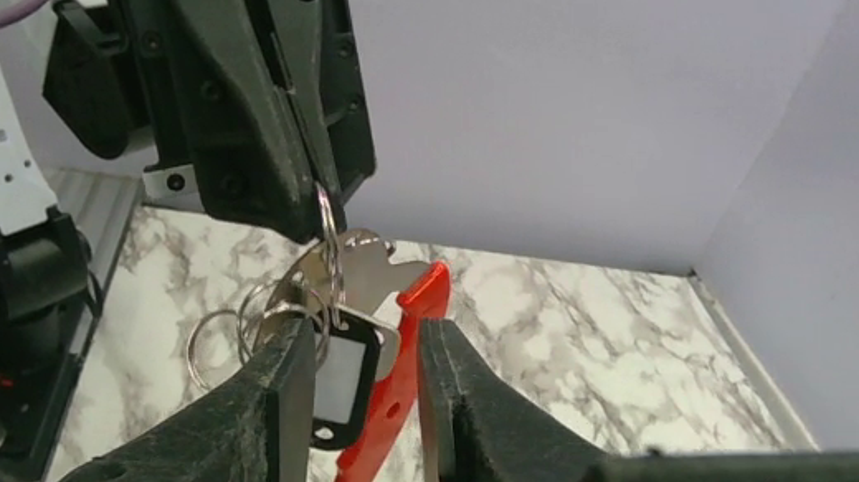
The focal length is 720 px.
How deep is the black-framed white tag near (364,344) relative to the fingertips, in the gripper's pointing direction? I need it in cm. 1.6 cm in the pointing direction.
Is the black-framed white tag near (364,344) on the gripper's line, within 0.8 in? no
